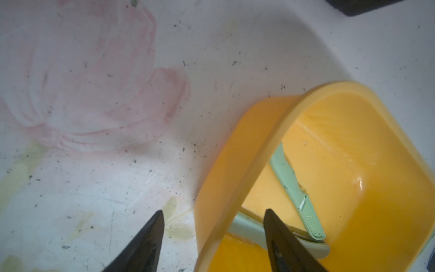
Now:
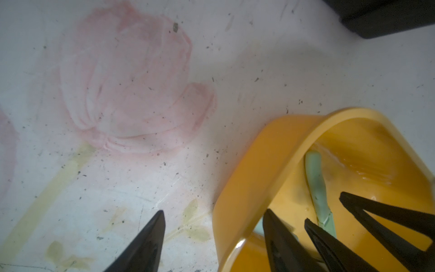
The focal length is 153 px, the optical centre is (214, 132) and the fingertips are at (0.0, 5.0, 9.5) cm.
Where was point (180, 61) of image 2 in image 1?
[144, 43]
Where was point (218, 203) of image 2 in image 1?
[198, 199]
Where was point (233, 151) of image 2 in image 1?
[212, 144]
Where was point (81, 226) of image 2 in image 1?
[41, 236]
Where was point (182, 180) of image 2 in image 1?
[156, 178]
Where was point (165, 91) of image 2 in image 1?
[128, 78]
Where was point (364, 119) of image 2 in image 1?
[348, 94]
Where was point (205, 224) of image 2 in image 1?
[186, 222]
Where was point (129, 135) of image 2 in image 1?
[89, 131]
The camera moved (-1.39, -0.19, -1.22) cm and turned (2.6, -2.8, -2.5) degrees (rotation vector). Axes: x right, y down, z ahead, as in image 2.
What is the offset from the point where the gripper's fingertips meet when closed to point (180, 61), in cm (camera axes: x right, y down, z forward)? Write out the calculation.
Same point in image 1: (144, 43)
Lens distortion: small
Without the rotation = (144, 43) rotated by (-2.6, 2.8, 2.5) degrees = (158, 51)
Parallax in x = 158 − 180 = -22 px
Pixels from centre = 158 − 214 = -56 px
Depth = (focal length × move right − pixels from centre × move ahead) / parallax = (153 × (-1.39) − (-56) × (-1.22)) / (-22) = (-212.67 − 68.32) / (-22) = -280.99 / (-22) = 12.8 cm
Right of the camera ≈ -2.8 cm
Down from the camera ≈ -5.5 cm
From the fingertips = (right, down, depth) − fingertips = (-2.8, -5.5, 12.8) − (0.0, 5.0, 9.5) = (-2.8, -10.5, 3.3) cm
Between the fingers? no
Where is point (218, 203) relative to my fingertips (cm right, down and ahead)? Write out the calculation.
Same point in image 1: (198, 199)
Lens distortion: small
Without the rotation = (198, 199) rotated by (-2.6, 2.8, 2.5) degrees = (202, 207)
Parallax in x = 202 − 218 = -16 px
Pixels from centre = 202 − 214 = -12 px
Depth = (focal length × move right − pixels from centre × move ahead) / parallax = (153 × (-1.39) − (-12) × (-1.22)) / (-16) = (-212.67 − 14.64) / (-16) = -227.31 / (-16) = 14.2 cm
Right of the camera ≈ 0.3 cm
Down from the camera ≈ 6.2 cm
From the fingertips = (right, down, depth) − fingertips = (0.3, 6.2, 14.2) − (0.0, 5.0, 9.5) = (0.3, 1.2, 4.7) cm
Between the fingers? no
